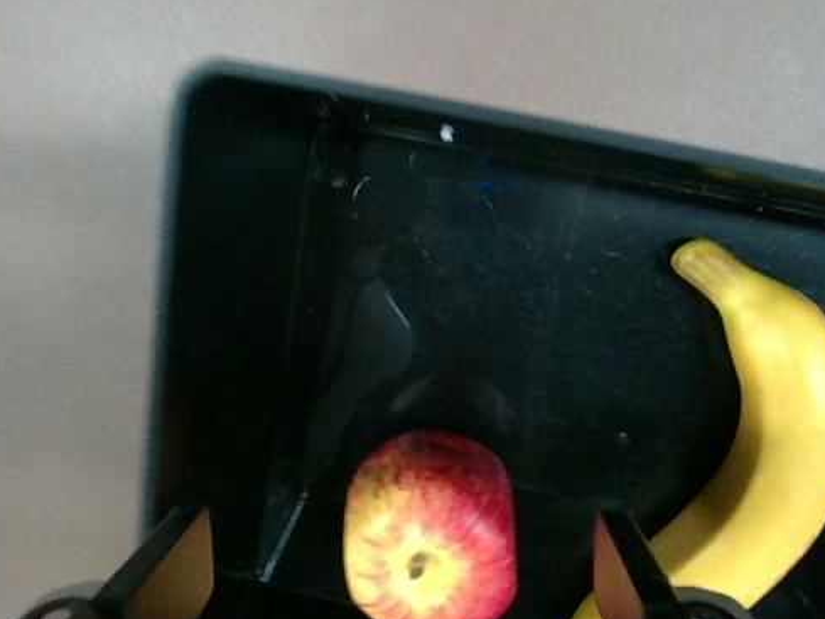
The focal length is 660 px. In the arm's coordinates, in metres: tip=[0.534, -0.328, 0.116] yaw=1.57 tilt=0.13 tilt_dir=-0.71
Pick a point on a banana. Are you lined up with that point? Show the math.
Banana: at (776, 444)
Going straight down, the gripper lands at: (444, 389)
Gap right in the picture ≈ 0.123 m
Gap up in the picture ≈ -0.006 m
Picture right, in the arm's axes = (cos(yaw), sin(yaw)) = (cos(1.57), sin(1.57)) = (0.001, 1.000)
Picture up, in the arm's axes = (-sin(yaw), cos(yaw)) = (-1.000, 0.001)
Move = gap right × picture right + gap up × picture up = 0.123 × (0.001, 1.000) + (-0.006) × (-1.000, 0.001) = (0.006, 0.123) m
Target = tip + move = (0.534, -0.328) + (0.006, 0.123) = (0.540, -0.205) m
Distance to move = √(0.006² + 0.123²) = 0.123 m
Lined up (within 0.02 m)? 0.123 ≥ 0.02, so no
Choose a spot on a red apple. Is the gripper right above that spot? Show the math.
Red apple: at (425, 533)
Going straight down, the gripper lands at: (444, 389)
Gap right in the picture ≈ -0.002 m
Gap up in the picture ≈ -0.032 m
Picture right, in the arm's axes = (cos(yaw), sin(yaw)) = (cos(1.57), sin(1.57)) = (0.001, 1.000)
Picture up, in the arm's axes = (-sin(yaw), cos(yaw)) = (-1.000, 0.001)
Move = gap right × picture right + gap up × picture up = -0.002 × (0.001, 1.000) + (-0.032) × (-1.000, 0.001) = (0.032, -0.002) m
Target = tip + move = (0.534, -0.328) + (0.032, -0.002) = (0.566, -0.330) m
Distance to move = √(0.032² + (-0.002)²) = 0.032 m
Lined up (within 0.02 m)? 0.032 ≥ 0.02, so no
